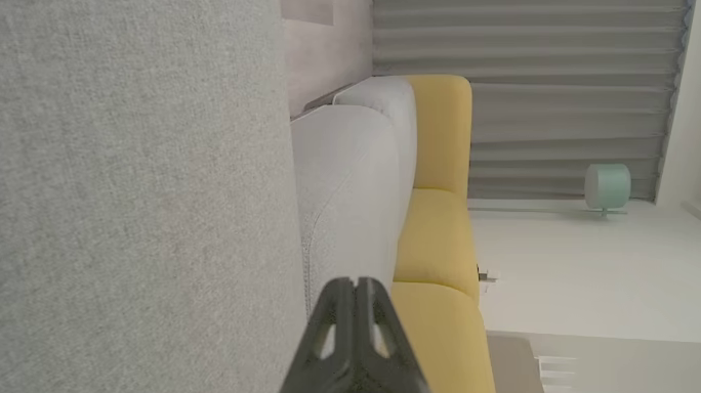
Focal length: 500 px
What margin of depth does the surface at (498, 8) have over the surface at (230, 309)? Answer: around 3.20 m
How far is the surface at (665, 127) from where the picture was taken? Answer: around 3.47 m
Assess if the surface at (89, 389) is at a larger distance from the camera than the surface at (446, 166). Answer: no
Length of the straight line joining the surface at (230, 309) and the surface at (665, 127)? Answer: around 3.95 m
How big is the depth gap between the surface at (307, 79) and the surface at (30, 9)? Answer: around 1.75 m
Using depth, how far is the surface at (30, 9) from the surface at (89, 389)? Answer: around 0.11 m
